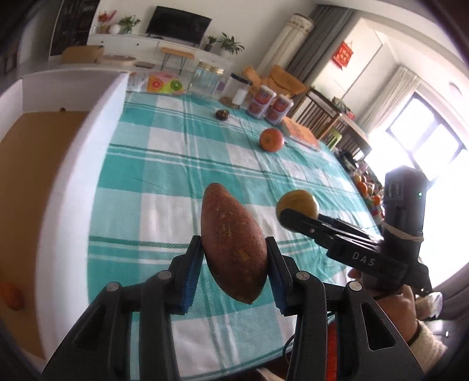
To grasp the brown sweet potato at (233,242), what opening width is needed? Tell me briefly.
=> 36 millimetres or so.
How far does the brown sweet potato at (233,242) lie from the point of view of this shot? Tell me briefly.
=> Approximately 94 millimetres.
what is distance between the brown sweet potato at (233,242) and the red apple at (271,140)
Tell me briefly.
=> Roughly 413 millimetres.
